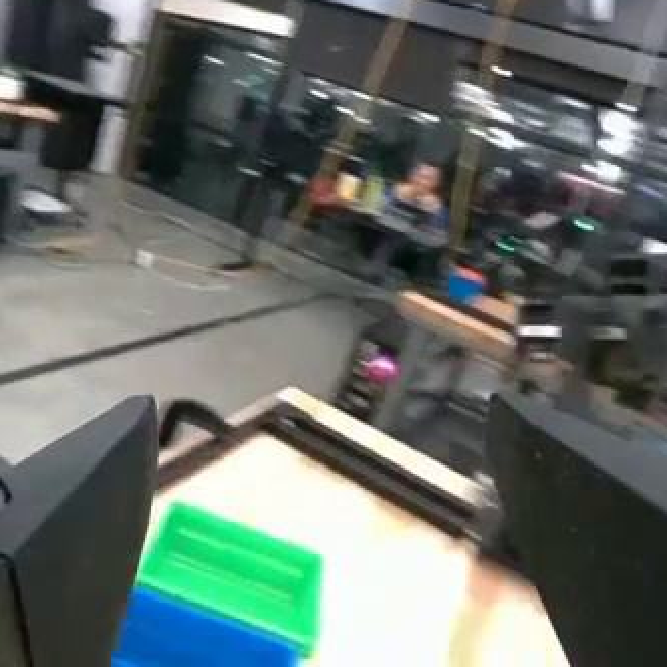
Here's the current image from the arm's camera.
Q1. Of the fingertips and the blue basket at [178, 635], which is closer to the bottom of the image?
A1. the blue basket at [178, 635]

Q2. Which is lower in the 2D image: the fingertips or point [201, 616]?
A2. point [201, 616]

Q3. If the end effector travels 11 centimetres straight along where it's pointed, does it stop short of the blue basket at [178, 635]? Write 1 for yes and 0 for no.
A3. 1

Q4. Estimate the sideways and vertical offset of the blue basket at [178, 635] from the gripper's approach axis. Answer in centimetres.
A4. left by 7.2 centimetres, down by 32.5 centimetres

